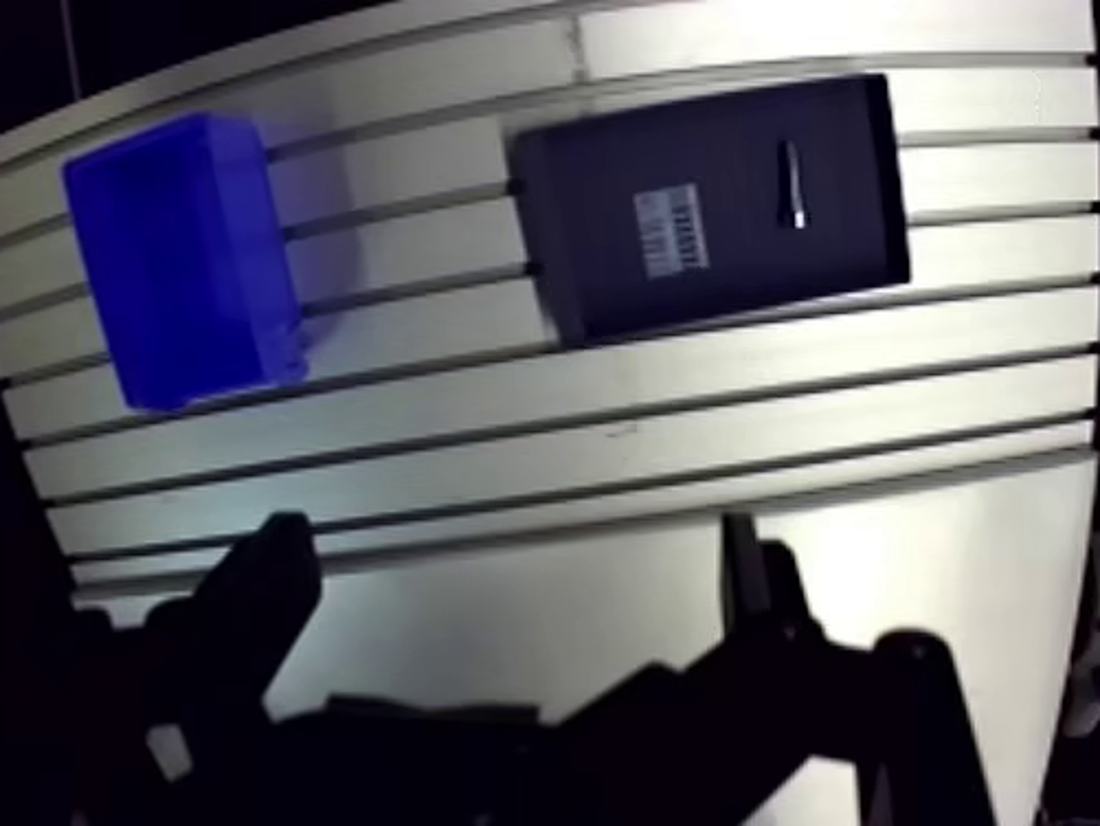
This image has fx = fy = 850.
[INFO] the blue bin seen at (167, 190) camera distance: 44 cm
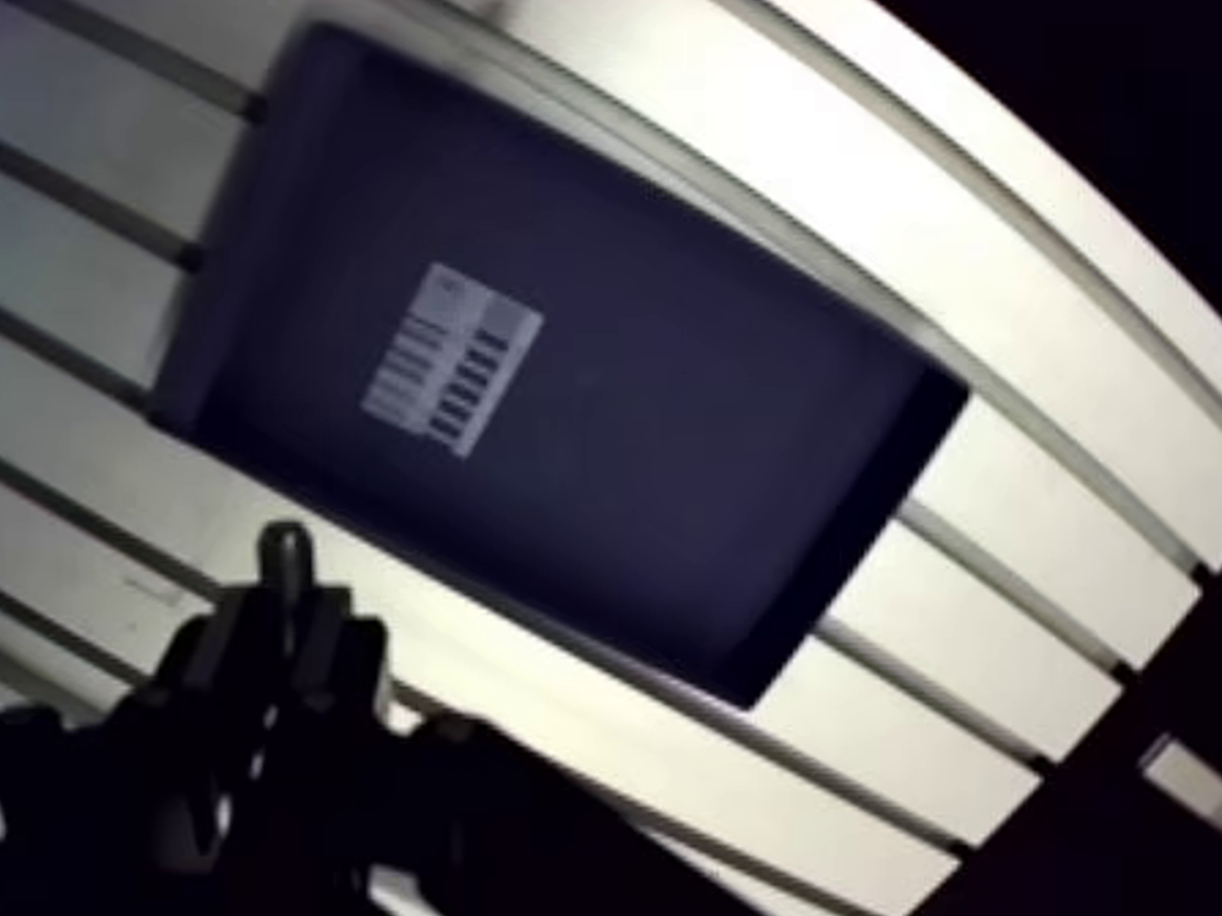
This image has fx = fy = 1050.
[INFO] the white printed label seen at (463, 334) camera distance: 30 cm
